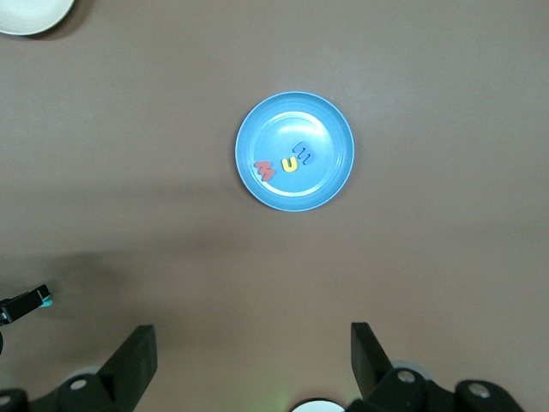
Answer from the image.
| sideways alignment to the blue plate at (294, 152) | Right 1.8 in |
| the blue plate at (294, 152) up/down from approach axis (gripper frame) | Up 4.2 in |
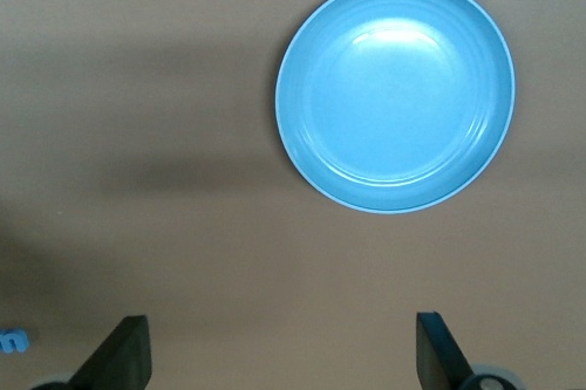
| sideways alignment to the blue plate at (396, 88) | Right 3.3 in |
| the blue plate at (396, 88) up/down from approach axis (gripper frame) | Up 3.6 in |
